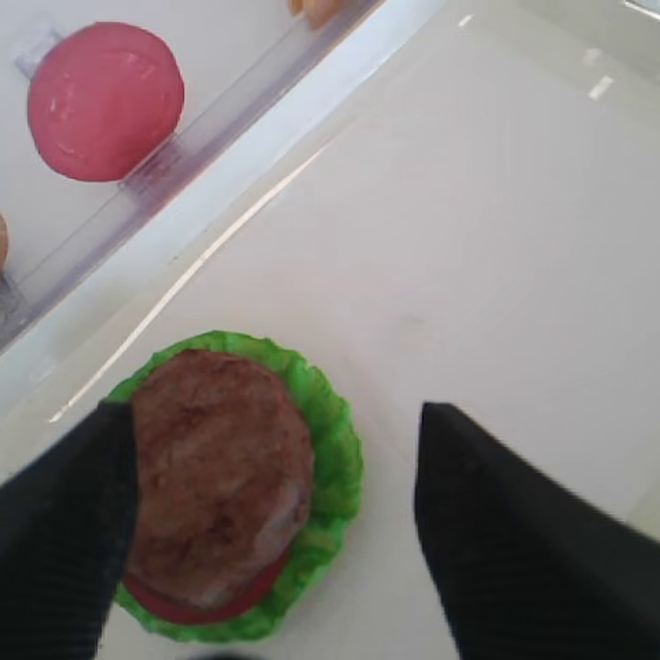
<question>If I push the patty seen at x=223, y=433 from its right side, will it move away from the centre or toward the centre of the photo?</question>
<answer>away from the centre</answer>
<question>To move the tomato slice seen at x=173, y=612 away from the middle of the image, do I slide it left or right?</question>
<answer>left</answer>
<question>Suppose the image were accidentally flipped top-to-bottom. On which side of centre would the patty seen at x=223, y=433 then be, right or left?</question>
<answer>left</answer>
